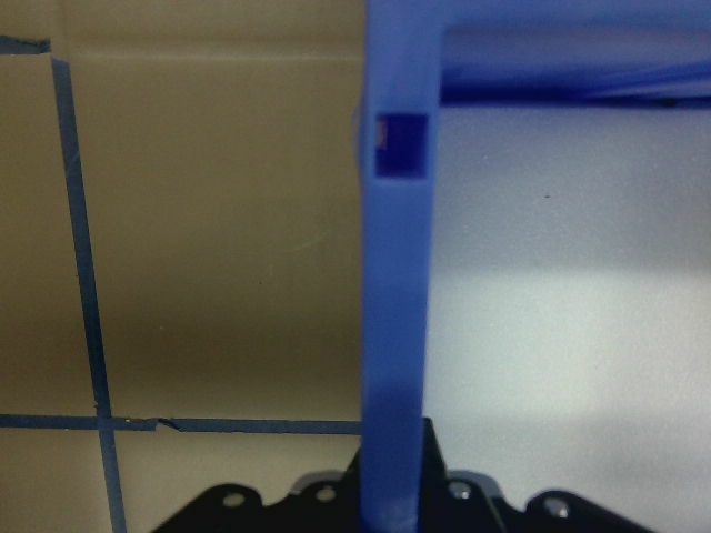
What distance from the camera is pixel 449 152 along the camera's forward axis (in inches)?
8.11

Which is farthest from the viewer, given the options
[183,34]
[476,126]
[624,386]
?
[183,34]

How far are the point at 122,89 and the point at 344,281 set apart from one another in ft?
0.566

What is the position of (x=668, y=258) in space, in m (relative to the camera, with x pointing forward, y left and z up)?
(0.216, -0.130, 0.003)

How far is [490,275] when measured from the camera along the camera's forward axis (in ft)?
0.720

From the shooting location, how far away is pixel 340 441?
352mm

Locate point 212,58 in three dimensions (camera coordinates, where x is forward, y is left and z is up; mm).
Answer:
(293, 84, 118)

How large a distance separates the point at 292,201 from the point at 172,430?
180mm

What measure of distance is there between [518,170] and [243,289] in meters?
0.190

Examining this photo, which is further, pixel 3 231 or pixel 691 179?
pixel 3 231

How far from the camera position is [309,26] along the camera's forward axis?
288 mm

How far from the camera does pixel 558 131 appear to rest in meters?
0.203

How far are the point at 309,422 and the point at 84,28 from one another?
0.906 feet

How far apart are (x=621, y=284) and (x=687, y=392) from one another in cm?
6.3

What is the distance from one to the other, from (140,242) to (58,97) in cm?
9.5

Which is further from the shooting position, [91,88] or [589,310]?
[91,88]

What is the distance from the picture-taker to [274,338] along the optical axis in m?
0.334

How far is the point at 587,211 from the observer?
21.1 centimetres

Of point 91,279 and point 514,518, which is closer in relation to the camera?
point 514,518

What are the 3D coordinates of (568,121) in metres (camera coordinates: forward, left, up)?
(0.202, -0.082, 0.057)

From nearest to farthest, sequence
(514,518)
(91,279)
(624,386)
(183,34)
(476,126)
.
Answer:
(514,518) → (476,126) → (624,386) → (183,34) → (91,279)

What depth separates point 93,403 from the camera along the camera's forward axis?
34.8cm

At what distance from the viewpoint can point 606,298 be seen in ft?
0.727
